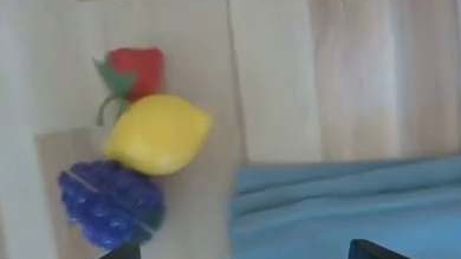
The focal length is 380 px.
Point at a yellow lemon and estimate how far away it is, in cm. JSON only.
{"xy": [158, 134], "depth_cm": 19.8}
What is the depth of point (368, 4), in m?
0.21
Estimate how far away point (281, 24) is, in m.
0.22
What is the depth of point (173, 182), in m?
0.24
